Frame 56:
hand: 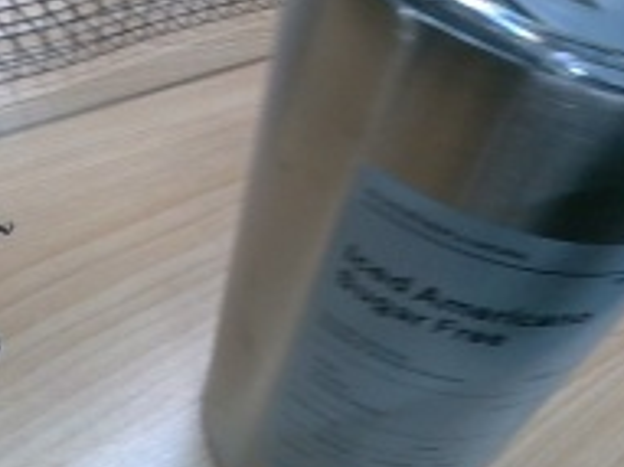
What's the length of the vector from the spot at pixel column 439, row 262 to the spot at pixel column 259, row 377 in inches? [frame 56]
about 3 inches

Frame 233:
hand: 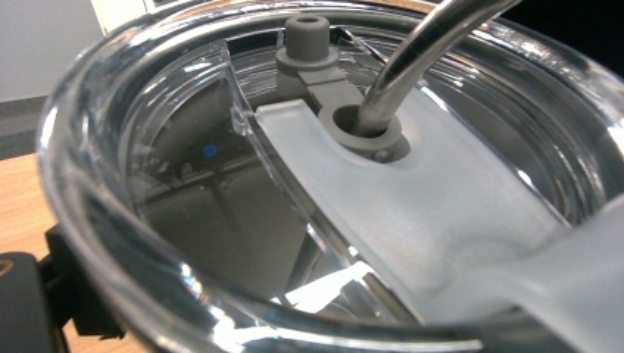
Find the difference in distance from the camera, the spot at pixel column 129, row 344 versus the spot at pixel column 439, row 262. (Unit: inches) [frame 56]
about 5 inches

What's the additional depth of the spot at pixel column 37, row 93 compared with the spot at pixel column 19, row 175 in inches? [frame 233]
about 40 inches

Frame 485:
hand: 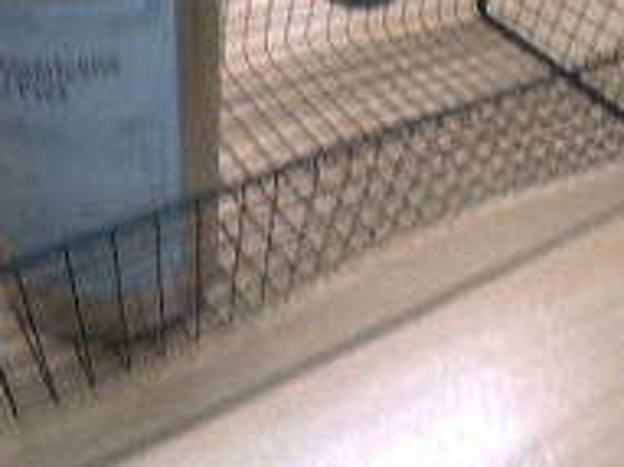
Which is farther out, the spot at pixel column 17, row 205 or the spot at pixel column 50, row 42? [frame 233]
the spot at pixel column 50, row 42

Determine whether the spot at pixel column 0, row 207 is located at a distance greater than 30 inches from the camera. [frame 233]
no

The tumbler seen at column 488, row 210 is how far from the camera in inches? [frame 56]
about 4 inches

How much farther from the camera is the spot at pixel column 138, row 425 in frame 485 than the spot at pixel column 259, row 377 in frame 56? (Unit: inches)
3 inches

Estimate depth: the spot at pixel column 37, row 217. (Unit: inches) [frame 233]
about 12 inches

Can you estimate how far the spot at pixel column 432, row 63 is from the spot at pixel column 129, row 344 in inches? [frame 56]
about 7 inches

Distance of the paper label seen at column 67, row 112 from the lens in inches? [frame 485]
about 7 inches

